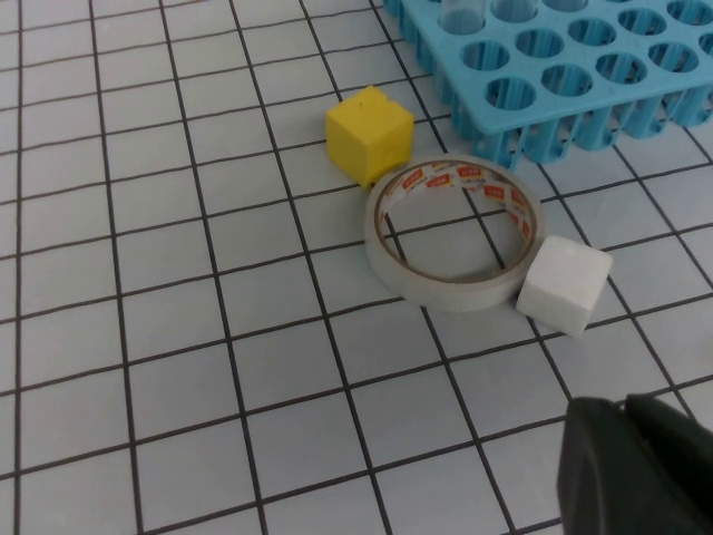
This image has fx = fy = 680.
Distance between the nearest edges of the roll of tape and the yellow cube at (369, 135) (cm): 0.9
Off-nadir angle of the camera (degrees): 38
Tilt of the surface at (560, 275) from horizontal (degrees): 4
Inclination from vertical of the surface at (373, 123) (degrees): 89
